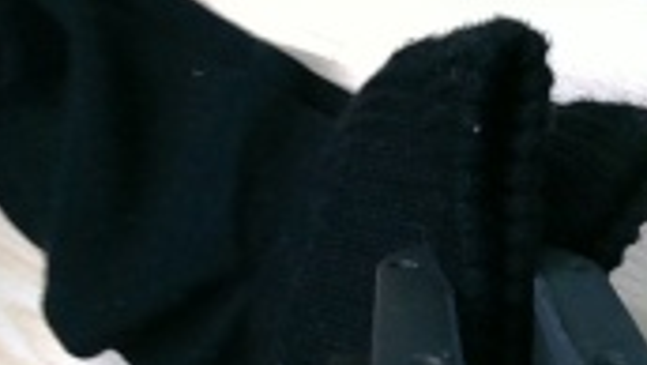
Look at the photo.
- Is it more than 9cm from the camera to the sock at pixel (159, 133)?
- Yes.
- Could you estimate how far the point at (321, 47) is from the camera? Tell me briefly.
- 21.3cm.
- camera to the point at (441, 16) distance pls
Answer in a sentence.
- I'd say 19.7cm.
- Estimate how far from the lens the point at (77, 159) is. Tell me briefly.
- 20.9cm from the camera.
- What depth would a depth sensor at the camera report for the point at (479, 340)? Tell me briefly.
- Somewhere near 9.2cm.
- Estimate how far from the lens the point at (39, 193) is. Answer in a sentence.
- It's roughly 23.4cm from the lens.
